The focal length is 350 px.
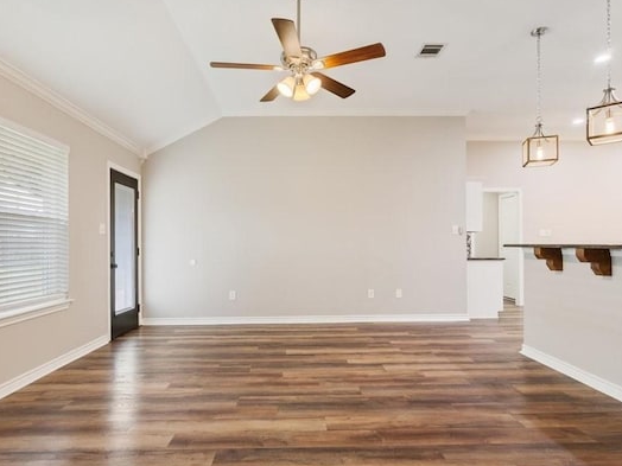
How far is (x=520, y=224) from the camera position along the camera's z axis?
21.7ft

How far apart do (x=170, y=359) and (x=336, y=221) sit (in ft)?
9.37

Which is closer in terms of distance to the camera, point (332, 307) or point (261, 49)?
point (261, 49)

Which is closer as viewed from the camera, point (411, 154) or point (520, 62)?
point (520, 62)

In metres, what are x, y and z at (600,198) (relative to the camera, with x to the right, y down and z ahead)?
(5.23, -0.62, 6.63)

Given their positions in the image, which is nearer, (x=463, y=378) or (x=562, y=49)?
(x=463, y=378)

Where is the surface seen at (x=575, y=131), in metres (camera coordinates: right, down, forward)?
(4.50, -1.74, 6.25)

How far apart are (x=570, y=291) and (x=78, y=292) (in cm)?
477

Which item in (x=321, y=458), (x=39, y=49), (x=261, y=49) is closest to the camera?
(x=321, y=458)

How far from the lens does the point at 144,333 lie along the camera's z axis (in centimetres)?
452

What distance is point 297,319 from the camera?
5.10 meters

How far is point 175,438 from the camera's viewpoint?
2.08 metres

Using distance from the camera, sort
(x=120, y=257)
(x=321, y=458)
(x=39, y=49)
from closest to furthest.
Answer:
(x=321, y=458), (x=39, y=49), (x=120, y=257)

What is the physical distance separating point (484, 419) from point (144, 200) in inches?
188

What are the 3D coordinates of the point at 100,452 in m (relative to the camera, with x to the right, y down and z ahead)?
(-1.20, 1.24, 1.94)

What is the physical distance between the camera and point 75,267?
11.7 feet

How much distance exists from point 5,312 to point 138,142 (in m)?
2.82

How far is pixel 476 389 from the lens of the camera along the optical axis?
2841 millimetres

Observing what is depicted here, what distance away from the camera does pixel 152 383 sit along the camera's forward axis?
2.90 meters

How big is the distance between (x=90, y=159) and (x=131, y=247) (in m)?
1.40

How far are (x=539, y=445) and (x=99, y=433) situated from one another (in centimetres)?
263

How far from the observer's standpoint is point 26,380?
112 inches

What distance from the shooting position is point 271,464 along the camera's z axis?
1854mm
